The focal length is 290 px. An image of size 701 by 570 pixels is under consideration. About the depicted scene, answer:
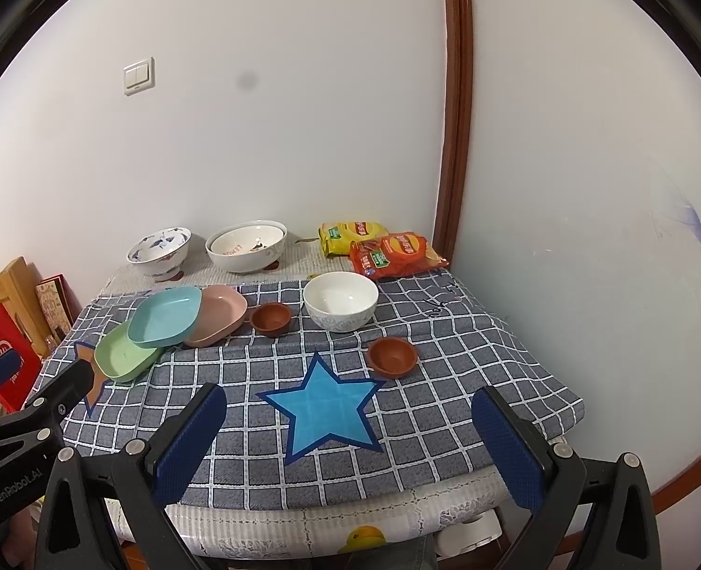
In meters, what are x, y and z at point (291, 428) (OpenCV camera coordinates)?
(-0.073, 0.177, 0.322)

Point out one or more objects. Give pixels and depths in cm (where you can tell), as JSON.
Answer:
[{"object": "white bowl", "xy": [340, 300], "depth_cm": 51.1}, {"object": "blue plate", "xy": [166, 316], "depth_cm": 44.2}, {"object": "green plate", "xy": [122, 354], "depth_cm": 39.7}, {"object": "blue-patterned bowl", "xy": [159, 251]}, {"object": "pink plate", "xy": [220, 313], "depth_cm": 49.3}]

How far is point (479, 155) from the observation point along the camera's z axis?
62.4cm

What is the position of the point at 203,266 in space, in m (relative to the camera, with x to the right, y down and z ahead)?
(-0.365, -0.051, 0.655)

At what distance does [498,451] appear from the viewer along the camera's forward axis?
7.8 cm

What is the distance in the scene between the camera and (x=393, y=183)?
74.8cm

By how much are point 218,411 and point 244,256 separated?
0.51m

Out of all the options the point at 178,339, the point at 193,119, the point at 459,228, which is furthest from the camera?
the point at 459,228

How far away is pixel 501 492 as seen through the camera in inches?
9.49

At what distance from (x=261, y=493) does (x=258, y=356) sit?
20.7 centimetres

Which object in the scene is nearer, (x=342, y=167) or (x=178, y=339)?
(x=178, y=339)

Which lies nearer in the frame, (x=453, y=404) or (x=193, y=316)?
(x=453, y=404)

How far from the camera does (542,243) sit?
46.8 cm

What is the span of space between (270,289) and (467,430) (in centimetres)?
43.6

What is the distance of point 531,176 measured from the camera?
0.47 metres

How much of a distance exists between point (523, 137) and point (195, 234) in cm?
82.9

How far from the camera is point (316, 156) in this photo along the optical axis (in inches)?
26.44

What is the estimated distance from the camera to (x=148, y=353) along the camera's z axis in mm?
391
